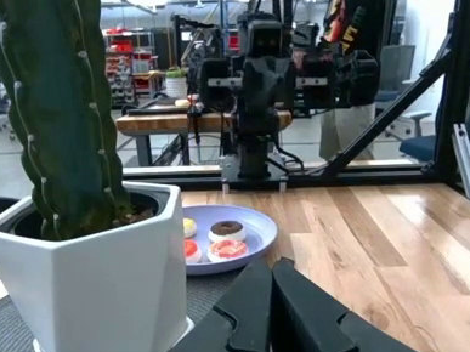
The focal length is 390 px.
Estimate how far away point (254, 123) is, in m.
0.699
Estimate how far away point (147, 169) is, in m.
0.822
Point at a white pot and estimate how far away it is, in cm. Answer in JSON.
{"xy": [96, 285], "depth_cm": 25.0}
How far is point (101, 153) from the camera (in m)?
0.266
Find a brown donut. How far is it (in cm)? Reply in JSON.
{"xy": [226, 227], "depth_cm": 54.5}
